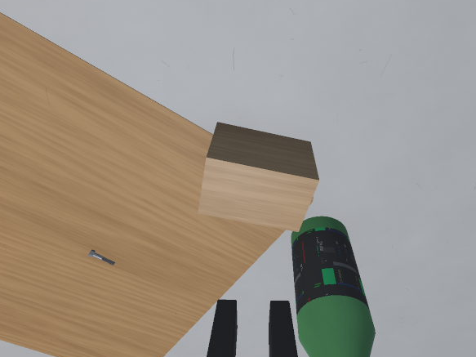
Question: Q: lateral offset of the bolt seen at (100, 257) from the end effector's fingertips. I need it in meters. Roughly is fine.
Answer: Left by 0.16 m

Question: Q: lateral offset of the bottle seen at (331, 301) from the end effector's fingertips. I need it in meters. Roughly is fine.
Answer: Right by 0.05 m

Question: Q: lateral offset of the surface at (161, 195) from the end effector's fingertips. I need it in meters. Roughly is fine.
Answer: Left by 0.08 m

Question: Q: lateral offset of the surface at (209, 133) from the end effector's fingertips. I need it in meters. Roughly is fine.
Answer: Left by 0.04 m

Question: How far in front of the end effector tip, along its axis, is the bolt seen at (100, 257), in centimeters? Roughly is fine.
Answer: Approx. 15 cm

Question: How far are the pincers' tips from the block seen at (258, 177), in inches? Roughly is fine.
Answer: Approx. 4 in

